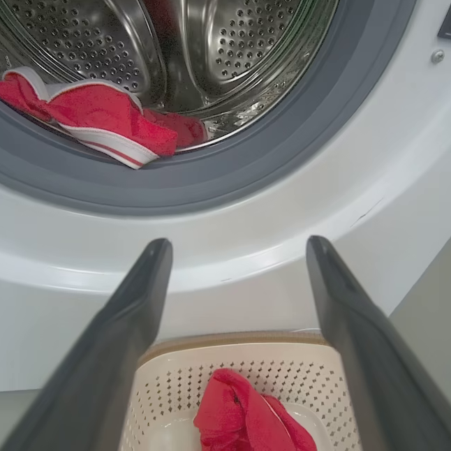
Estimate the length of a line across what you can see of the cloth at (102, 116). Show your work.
True span: about 16.2 cm
Opposite edges: (4, 74), (176, 148)
Span in the image = sqrt((176 - 4)^2 + (148 - 74)^2) = 187 px
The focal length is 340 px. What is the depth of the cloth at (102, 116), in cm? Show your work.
Depth = focal length * true span / span in the image = 340 * 16.2 / 187 = 29.5 cm
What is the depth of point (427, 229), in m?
0.327
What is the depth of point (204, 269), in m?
0.329
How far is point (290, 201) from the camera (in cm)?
29.9
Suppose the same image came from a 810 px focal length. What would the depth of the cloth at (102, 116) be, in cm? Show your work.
Depth = focal length * true span / span in the image = 810 * 16.2 / 187 = 70.2 cm
